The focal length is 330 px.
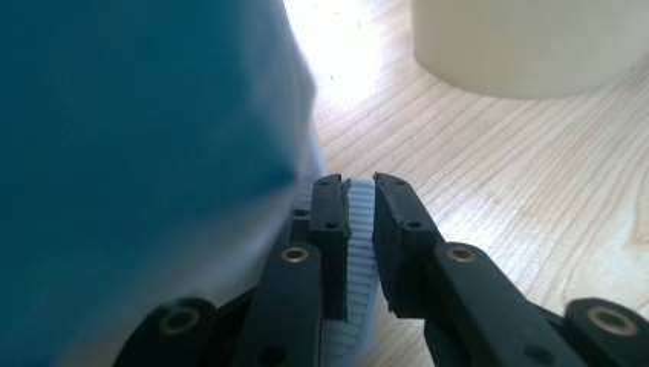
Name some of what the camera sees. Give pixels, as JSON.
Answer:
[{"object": "bag", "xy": [155, 153]}, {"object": "grey ribbed pedal", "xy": [360, 230]}]

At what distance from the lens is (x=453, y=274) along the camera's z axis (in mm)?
62

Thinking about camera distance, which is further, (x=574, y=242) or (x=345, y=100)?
(x=345, y=100)

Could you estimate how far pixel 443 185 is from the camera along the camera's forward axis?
0.16 metres

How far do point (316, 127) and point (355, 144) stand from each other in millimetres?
29

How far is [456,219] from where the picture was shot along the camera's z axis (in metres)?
0.15

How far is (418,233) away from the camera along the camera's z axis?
0.241ft

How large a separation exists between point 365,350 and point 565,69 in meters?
0.17

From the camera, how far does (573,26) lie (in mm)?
149

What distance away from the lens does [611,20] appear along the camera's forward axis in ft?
0.48

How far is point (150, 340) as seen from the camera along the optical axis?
0.170 ft

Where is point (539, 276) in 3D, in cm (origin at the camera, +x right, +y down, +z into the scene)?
(8.3, 3.6, 12.8)

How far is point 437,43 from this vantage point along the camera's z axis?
19.0 cm

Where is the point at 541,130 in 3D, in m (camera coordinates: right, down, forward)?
(0.110, -0.027, 0.168)

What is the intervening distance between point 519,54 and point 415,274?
0.14m

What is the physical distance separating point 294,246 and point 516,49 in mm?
159

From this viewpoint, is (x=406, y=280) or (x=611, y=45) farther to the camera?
(x=611, y=45)

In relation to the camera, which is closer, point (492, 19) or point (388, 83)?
point (492, 19)
